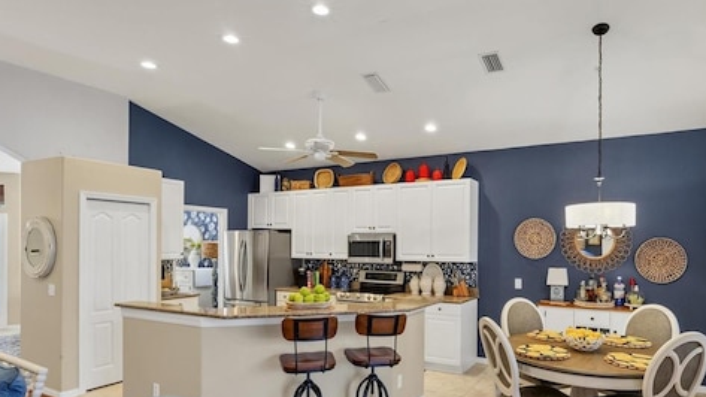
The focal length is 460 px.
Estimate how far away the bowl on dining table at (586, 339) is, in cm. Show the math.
Endpoints: (562, 336), (604, 343)
Actual size ≈ 32.2 cm
Size in pixels = sqrt((604 - 562)^2 + (343 - 336)^2) = 43 px
Depth = focal length * actual size / size in pixels = 460 * 32.2 / 43 = 344.5 cm
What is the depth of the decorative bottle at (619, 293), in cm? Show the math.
Endpoints: (619, 276), (619, 306)
Actual size ≈ 33.8 cm
Size in pixels = 306 - 276 = 30 px
Depth = focal length * actual size / size in pixels = 460 * 33.8 / 30 = 518.3 cm
